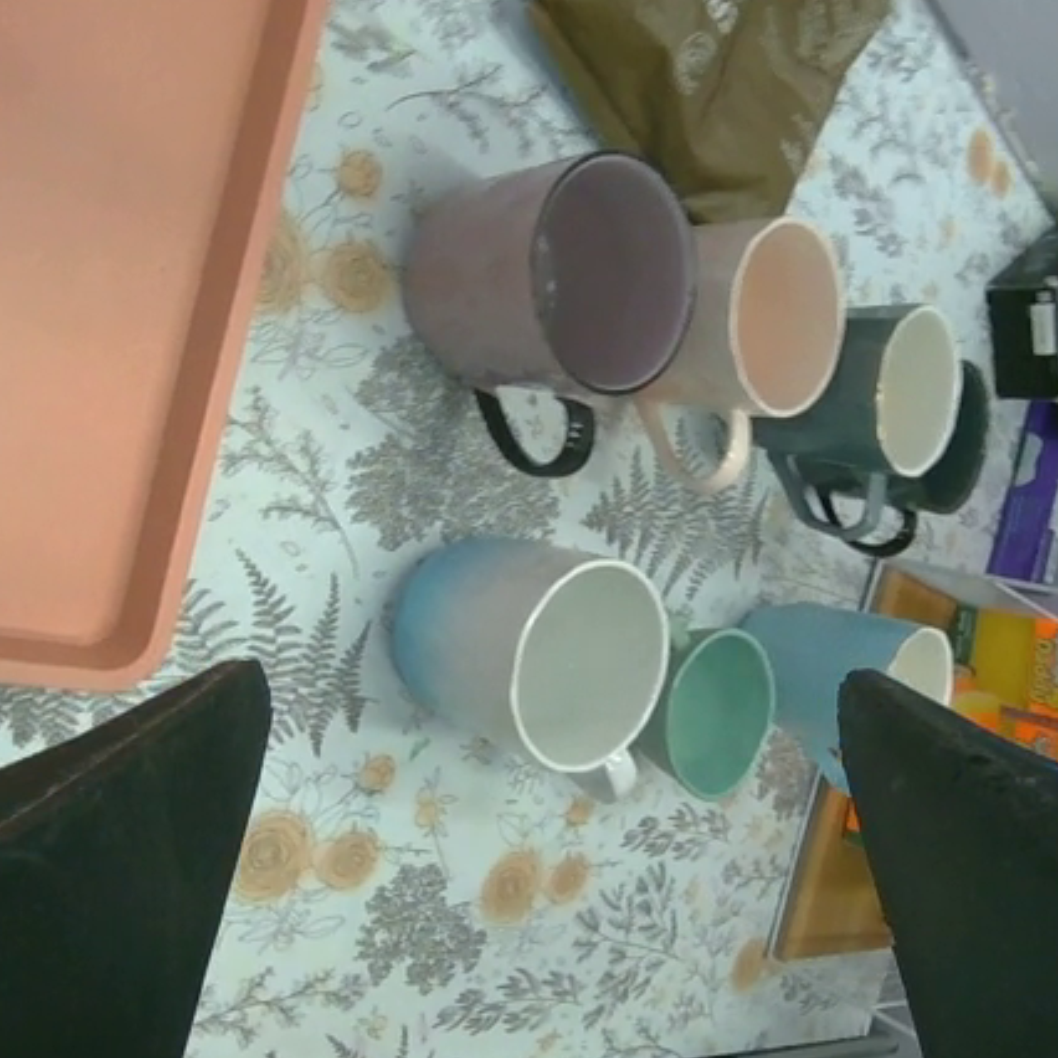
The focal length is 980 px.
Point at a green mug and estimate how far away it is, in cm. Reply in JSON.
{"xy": [709, 726], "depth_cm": 54.6}
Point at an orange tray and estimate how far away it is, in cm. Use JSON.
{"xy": [36, 155], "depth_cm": 29.0}
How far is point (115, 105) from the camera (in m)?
0.302
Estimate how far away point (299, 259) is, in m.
0.368
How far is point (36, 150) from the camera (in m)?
0.290
